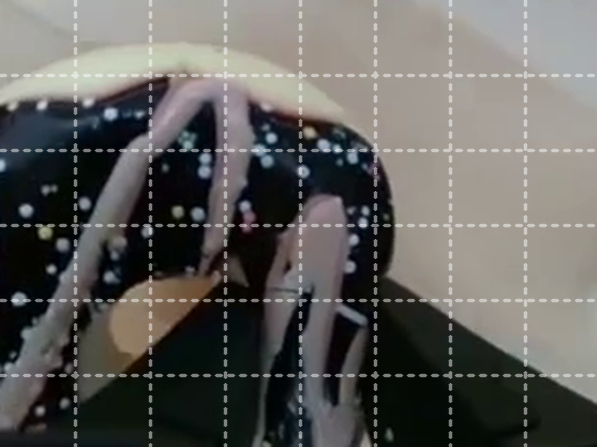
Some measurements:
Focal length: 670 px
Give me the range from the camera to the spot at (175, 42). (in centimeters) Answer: Its depth is about 14.1 cm.
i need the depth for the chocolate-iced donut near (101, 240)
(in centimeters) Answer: I'd say 8.4 cm.
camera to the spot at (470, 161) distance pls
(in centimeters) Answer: I'd say 15.0 cm.
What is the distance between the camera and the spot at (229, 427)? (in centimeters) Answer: Looks like 6.6 cm.
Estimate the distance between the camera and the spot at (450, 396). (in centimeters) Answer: It's roughly 6.9 cm from the lens.
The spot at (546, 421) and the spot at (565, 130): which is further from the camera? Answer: The spot at (565, 130), by depth.
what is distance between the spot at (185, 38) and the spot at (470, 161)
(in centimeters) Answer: 6.8 cm or so.
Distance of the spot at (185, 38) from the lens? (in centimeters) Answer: The depth is 14.1 cm.
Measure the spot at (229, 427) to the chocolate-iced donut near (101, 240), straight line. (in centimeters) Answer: That's roughly 3.1 cm.
